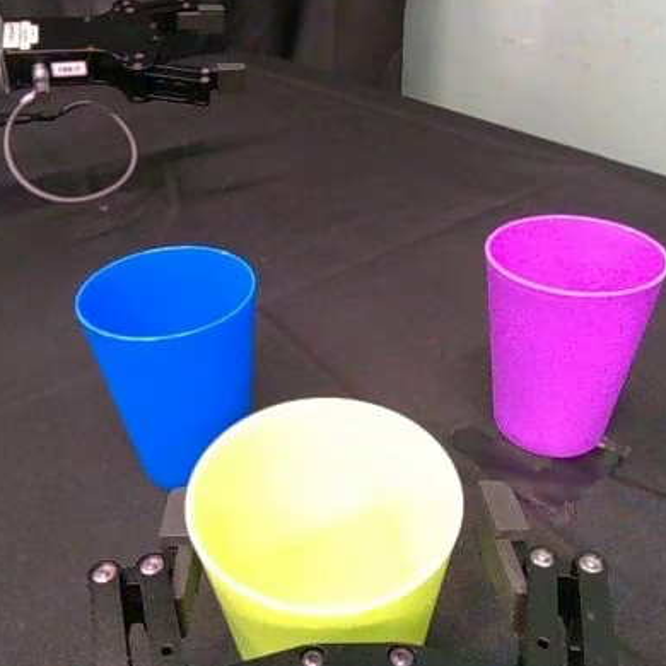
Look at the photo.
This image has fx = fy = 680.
What would you say the width of the purple cup at pixel x=550, y=337 is, in mm? A rough figure will do. Leave out the unit.
53
Between the yellow-green cup at pixel x=327, y=502 and the purple cup at pixel x=550, y=337, what's the distance, in mm? A rough figure will do. Leave out the unit.
100
What is the longest dimension of the purple cup at pixel x=550, y=337, in mm? A rough figure will do. Leave out the unit.
94
